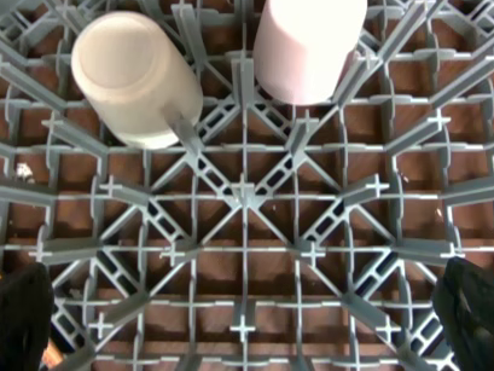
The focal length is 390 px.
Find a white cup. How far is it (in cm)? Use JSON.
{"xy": [133, 74], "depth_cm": 21.8}
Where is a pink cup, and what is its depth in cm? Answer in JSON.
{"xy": [312, 19], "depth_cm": 22.0}
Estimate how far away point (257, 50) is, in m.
0.265
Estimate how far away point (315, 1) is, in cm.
22.1
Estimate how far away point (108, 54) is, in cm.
22.1
